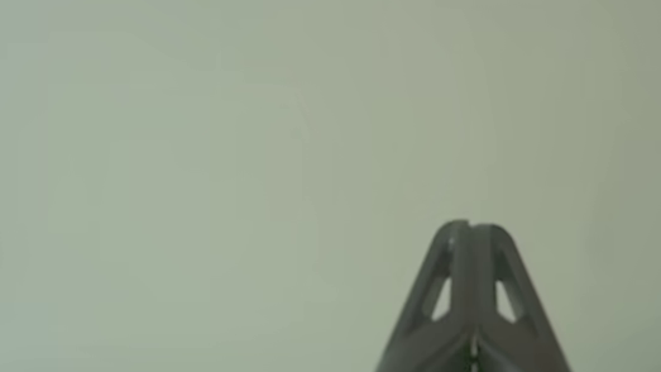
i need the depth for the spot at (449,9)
Its depth is about 60.2 cm.
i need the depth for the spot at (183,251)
Its depth is about 76.7 cm.
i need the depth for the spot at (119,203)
Its depth is about 73.5 cm.
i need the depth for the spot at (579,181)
Its depth is about 68.6 cm.
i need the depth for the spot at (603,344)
Its depth is about 82.1 cm.
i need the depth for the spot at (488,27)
Its depth is about 60.6 cm.
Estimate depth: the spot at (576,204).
Around 70.2 cm.
